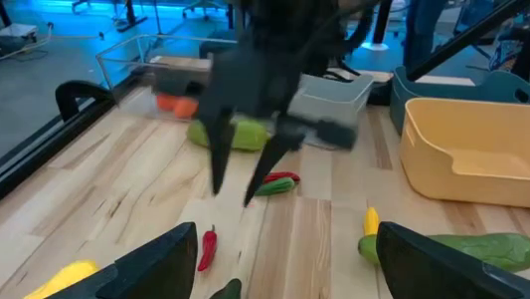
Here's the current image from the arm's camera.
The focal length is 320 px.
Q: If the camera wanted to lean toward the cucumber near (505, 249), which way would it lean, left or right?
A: right
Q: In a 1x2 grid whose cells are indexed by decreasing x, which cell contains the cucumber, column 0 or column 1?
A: column 0
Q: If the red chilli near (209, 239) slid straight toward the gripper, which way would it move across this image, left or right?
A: right
